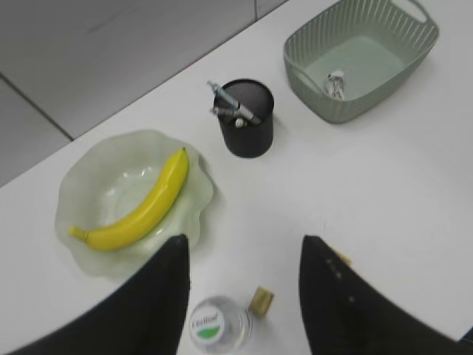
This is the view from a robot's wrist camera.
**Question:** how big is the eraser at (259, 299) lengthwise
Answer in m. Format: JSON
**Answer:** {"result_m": 0.035}

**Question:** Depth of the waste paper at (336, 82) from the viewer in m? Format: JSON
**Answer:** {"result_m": 0.571}

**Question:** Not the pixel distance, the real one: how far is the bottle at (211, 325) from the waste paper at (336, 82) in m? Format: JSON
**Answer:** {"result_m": 0.412}

